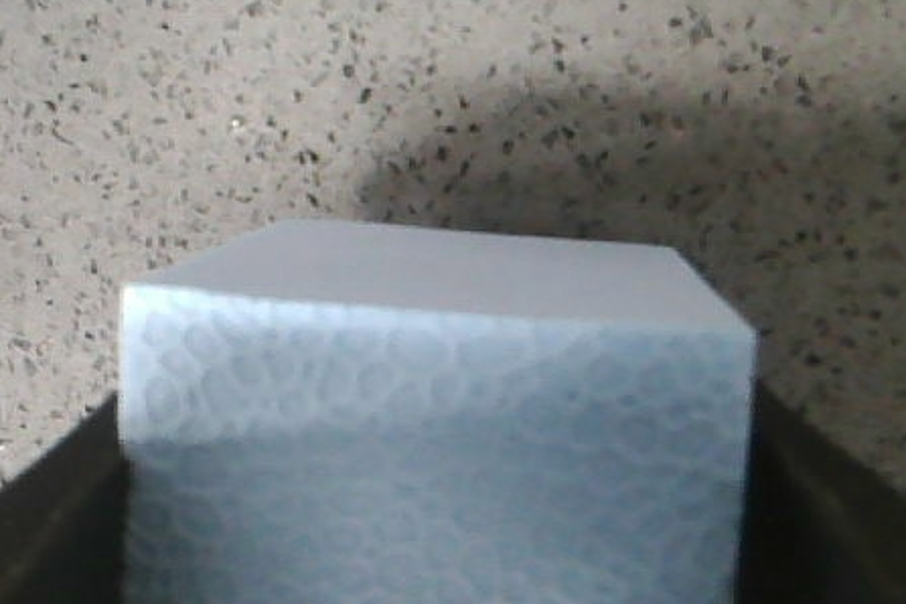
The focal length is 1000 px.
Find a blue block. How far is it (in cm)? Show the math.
Pixel: (422, 448)
Edges: (124, 445), (744, 445)
Size in the image = 744 - 124 = 620 px
Actual size: about 5.6 cm
Distance from the camera = focal length * actual size / size in the image = 1000 * 5.6 / 620 = 9.0 cm
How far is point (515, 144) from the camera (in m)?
0.163
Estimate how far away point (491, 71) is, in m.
0.164
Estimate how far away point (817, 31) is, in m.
0.150
